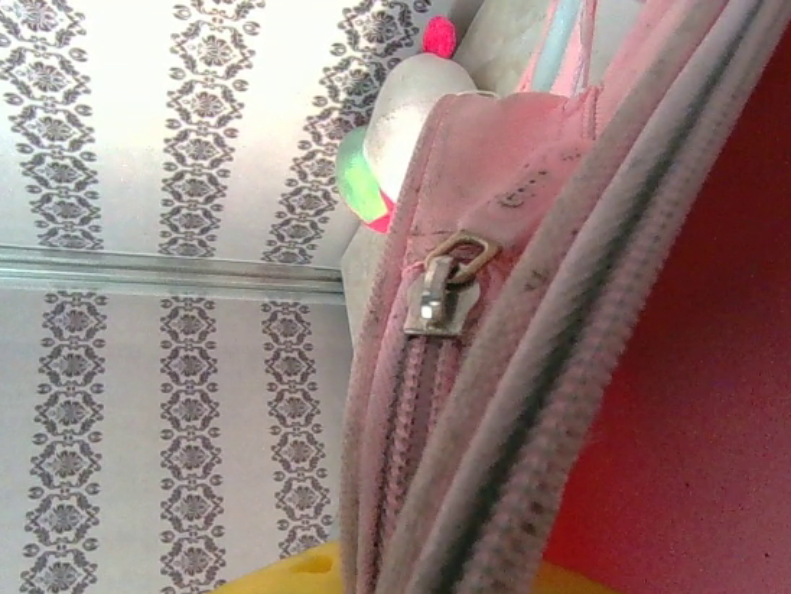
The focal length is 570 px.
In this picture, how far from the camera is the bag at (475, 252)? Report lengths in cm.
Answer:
Approximately 7.9 cm.
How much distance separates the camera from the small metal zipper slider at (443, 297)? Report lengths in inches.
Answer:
Approximately 3.0 in.
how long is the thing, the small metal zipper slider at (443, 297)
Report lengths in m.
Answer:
Approximately 0.016 m.
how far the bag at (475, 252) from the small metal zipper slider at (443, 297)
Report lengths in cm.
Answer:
Approximately 0.8 cm.
